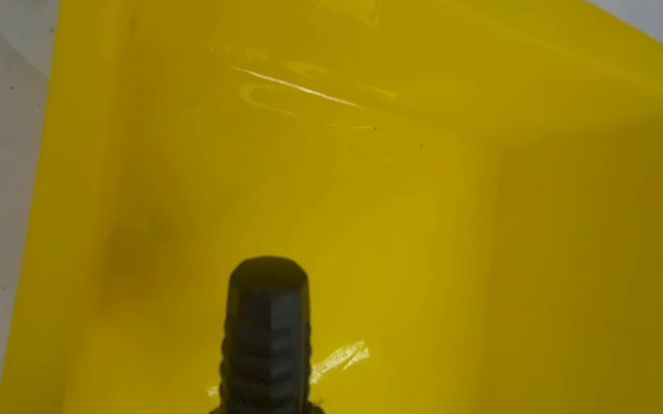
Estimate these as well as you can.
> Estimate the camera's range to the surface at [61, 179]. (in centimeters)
6.2 centimeters.
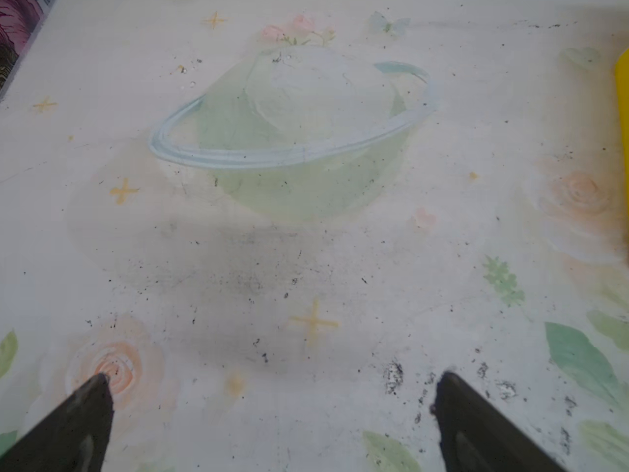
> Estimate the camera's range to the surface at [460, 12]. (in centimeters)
37.6 centimeters.
